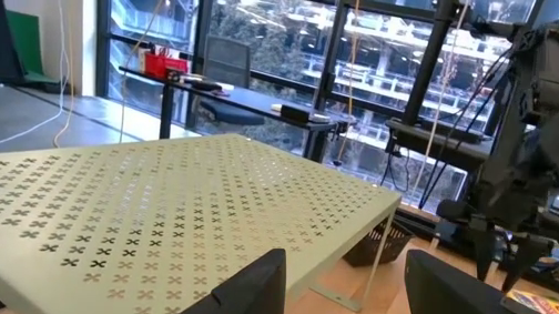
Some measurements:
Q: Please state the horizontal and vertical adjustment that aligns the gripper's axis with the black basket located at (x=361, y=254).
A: right by 6.2cm; down by 19.9cm
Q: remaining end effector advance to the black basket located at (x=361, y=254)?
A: 38.1cm
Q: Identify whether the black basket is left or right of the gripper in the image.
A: right
